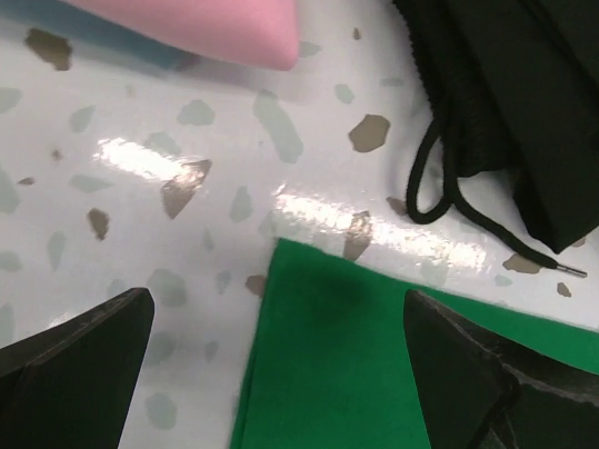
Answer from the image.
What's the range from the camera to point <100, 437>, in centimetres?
10.8 centimetres
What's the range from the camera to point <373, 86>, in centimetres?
18.4 centimetres
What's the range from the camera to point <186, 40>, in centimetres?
13.5 centimetres
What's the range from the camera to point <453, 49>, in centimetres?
14.8 centimetres
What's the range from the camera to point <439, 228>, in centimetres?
18.8 centimetres
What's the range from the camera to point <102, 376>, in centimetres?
10.9 centimetres
